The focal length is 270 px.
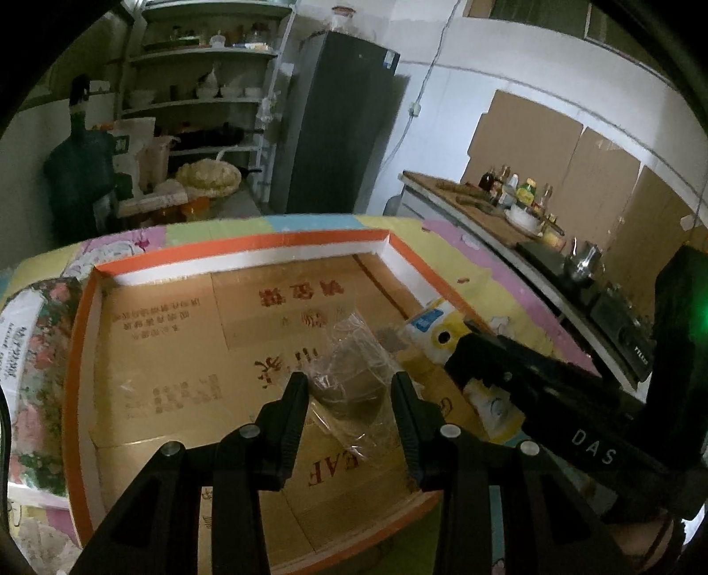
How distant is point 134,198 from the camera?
621 mm

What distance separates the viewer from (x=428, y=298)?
255 millimetres

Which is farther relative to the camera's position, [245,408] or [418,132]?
[418,132]

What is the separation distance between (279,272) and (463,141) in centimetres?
160.3

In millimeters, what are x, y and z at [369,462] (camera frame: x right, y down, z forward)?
(10, 87, 136)

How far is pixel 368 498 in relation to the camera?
12.1cm

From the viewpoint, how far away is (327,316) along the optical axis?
0.21m

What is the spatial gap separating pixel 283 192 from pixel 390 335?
1.85 m

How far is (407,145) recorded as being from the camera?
1.66 metres

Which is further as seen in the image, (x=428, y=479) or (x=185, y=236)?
(x=185, y=236)

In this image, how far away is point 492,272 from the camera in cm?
36.4

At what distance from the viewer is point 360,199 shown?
6.958 feet

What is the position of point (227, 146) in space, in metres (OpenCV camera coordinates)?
(-0.816, -1.071, 1.420)

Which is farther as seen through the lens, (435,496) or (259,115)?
(259,115)

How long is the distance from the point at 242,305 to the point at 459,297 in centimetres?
18.4

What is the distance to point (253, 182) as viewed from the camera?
1747mm

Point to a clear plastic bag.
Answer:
(349,380)

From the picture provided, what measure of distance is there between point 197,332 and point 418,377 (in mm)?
160
